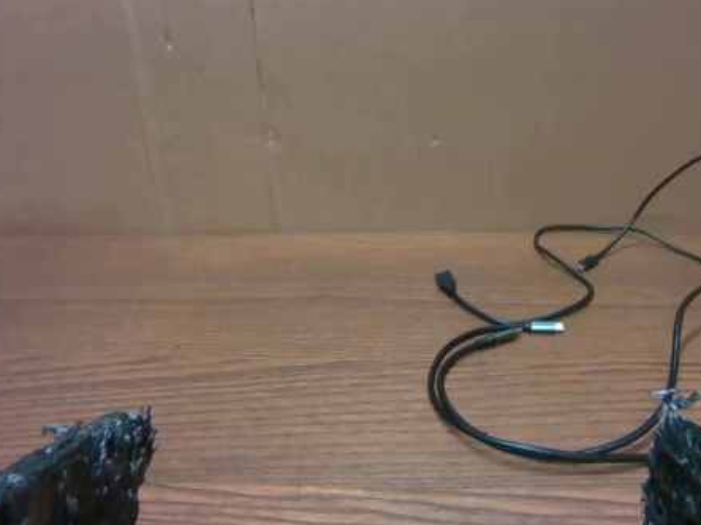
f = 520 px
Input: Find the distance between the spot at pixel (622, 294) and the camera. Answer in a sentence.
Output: From the viewpoint of this photo, the spot at pixel (622, 294) is 18.1 inches away.
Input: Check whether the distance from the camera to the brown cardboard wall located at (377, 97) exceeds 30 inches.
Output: no
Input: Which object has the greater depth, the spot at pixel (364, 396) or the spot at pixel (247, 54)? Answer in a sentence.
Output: Depth comparison of the spot at pixel (364, 396) and the spot at pixel (247, 54): the farther is the spot at pixel (247, 54).
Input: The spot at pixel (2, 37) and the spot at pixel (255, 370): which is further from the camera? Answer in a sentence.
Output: Comparing the spot at pixel (255, 370) and the spot at pixel (2, 37), the more distant object is the spot at pixel (2, 37).
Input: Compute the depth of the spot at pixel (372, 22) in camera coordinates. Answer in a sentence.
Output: From the viewpoint of this photo, the spot at pixel (372, 22) is 21.0 inches away.
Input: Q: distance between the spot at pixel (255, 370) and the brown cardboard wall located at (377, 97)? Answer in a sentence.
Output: Measured point to point, the spot at pixel (255, 370) and the brown cardboard wall located at (377, 97) are 12.9 inches apart.
